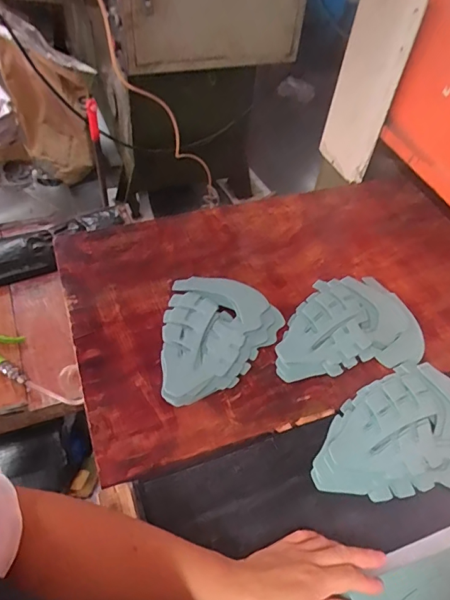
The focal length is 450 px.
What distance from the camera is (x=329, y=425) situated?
51.4cm

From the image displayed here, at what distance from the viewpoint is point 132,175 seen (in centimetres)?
198.9

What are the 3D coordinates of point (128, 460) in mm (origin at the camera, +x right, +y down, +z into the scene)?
(-109, 182, 496)

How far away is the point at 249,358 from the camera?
58.2 centimetres

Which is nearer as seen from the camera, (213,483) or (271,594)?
(271,594)

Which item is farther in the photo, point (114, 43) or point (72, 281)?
point (114, 43)

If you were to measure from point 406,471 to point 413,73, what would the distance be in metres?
0.626

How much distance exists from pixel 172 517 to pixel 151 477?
0.055 metres

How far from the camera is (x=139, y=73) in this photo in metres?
1.421

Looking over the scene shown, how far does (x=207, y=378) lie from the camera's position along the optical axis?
1.800 ft

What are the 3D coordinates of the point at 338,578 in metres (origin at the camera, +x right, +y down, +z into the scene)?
(0.101, 0.247, 0.378)

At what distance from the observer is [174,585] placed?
1.106 ft

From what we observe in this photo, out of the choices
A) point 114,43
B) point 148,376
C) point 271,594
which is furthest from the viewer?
point 114,43

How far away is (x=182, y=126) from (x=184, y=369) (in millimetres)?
1371

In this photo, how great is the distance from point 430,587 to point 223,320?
0.375m

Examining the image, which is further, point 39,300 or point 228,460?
point 39,300

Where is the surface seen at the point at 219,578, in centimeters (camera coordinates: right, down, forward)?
(-0.5, 23.2, 35.8)

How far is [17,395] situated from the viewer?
2.485 feet

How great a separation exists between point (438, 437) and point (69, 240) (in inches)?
23.46

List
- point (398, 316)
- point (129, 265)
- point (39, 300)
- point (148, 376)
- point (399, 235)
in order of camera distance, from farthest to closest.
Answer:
point (39, 300), point (399, 235), point (129, 265), point (398, 316), point (148, 376)

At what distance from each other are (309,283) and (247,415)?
0.244 metres

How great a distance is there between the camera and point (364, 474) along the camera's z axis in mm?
475

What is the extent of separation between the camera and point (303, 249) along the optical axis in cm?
73.6
